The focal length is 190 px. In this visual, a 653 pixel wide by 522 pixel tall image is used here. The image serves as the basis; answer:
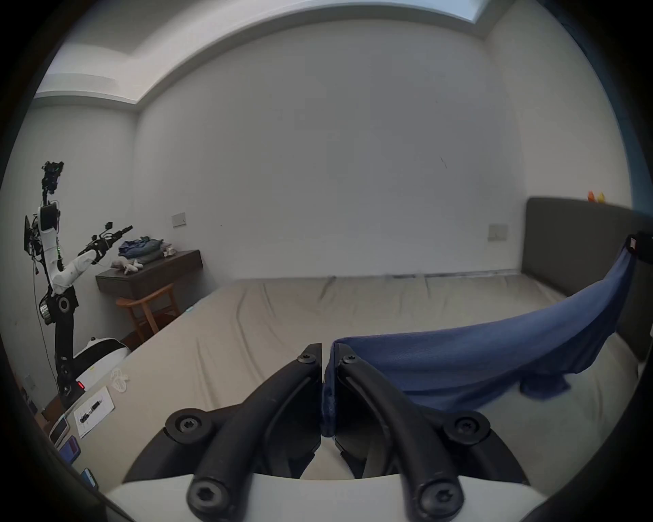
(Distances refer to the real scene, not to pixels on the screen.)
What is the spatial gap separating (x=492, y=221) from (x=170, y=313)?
7.411 ft

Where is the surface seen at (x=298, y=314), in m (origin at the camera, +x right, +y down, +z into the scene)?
(-0.114, 0.212, 0.764)

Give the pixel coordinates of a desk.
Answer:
(151,273)

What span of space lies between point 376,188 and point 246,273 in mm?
954

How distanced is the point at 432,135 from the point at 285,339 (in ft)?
3.95

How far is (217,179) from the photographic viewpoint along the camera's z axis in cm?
105.3

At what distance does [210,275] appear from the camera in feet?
4.17

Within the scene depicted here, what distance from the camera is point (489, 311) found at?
1.924ft

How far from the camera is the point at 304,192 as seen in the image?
1010 millimetres

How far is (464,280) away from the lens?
887 mm

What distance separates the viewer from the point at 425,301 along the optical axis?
0.76m

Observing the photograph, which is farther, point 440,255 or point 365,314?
point 440,255

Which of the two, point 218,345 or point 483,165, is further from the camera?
point 483,165

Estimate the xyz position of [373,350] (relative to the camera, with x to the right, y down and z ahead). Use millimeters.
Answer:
(44, 82, 166)

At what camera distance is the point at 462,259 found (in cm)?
97.3

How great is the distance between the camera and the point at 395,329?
0.61 meters

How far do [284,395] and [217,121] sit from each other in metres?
1.51

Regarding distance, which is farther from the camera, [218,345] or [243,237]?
[243,237]
